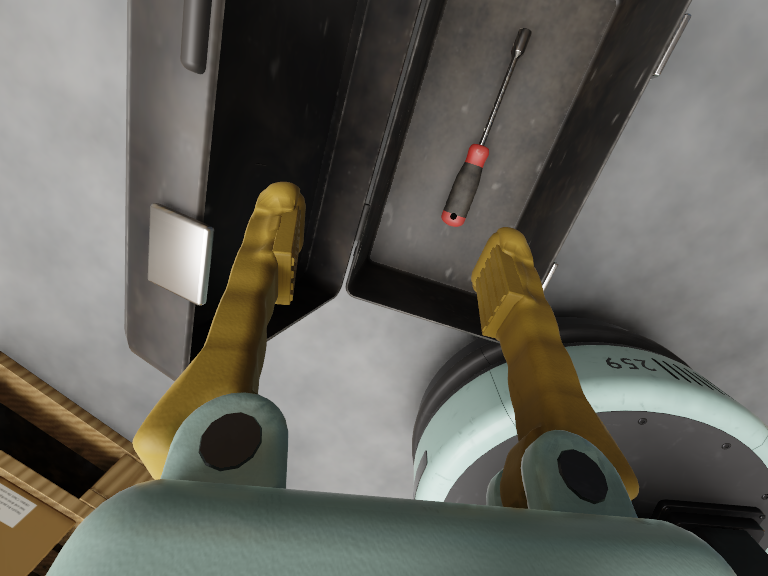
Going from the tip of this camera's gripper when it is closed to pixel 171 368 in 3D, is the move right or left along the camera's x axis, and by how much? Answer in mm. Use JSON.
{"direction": "left", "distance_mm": 124}

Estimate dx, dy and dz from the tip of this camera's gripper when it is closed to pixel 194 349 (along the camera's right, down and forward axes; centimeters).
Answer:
(-13.3, 6.2, 8.6)

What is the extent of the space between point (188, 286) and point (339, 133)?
23.3 cm

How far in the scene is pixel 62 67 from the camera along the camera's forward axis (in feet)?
1.40

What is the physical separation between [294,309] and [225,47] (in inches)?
7.87

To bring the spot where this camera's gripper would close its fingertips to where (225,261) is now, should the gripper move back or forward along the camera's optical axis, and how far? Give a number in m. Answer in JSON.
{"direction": "forward", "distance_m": 0.118}

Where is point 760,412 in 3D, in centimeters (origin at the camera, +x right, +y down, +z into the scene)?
(61.8, 20.4, 53.3)

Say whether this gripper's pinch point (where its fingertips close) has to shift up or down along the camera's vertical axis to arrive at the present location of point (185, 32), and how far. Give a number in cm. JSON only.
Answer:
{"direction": "up", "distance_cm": 7.3}

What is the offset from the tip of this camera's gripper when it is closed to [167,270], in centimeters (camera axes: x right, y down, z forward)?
(-10.8, 1.2, 2.0)

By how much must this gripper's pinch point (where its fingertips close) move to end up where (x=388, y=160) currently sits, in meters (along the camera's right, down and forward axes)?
(0.000, -0.119, 0.220)

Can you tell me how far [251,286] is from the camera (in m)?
0.09

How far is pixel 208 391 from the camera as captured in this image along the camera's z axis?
0.200ft

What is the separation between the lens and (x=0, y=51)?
42.5 cm

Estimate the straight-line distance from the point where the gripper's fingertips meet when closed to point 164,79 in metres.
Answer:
0.12

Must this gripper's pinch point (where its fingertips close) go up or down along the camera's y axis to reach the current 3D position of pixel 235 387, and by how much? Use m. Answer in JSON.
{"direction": "down", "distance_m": 0.040}

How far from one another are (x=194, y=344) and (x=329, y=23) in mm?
264

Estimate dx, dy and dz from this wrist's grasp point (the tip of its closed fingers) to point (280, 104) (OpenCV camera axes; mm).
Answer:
(-81, -116, 107)

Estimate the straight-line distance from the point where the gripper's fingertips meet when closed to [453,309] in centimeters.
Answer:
30.9

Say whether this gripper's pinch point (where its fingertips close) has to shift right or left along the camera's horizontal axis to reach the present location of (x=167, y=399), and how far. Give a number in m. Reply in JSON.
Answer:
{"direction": "left", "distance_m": 0.043}

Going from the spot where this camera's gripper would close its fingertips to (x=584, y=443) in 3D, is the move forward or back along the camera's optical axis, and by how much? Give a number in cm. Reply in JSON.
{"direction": "back", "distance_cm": 6.7}
